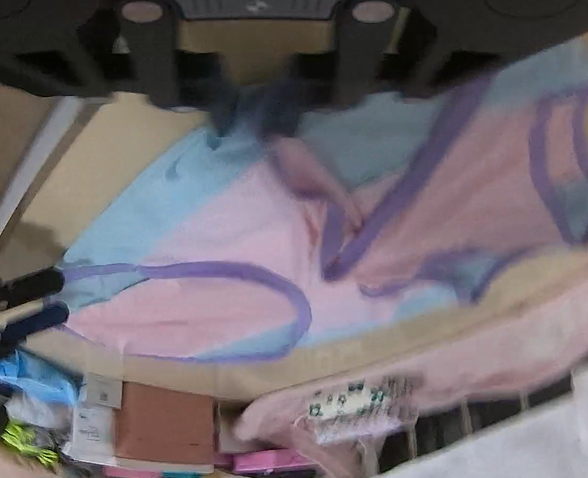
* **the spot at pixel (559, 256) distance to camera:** 13.6 inches.
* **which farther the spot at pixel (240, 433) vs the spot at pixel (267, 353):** The spot at pixel (240, 433).
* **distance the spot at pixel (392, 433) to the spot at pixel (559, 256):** 25.4 inches.
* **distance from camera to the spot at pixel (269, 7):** 2.3 inches.
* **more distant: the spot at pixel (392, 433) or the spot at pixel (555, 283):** The spot at pixel (392, 433).
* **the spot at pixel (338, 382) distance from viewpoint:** 23.6 inches.
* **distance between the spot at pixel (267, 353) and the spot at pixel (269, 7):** 16.9 inches.
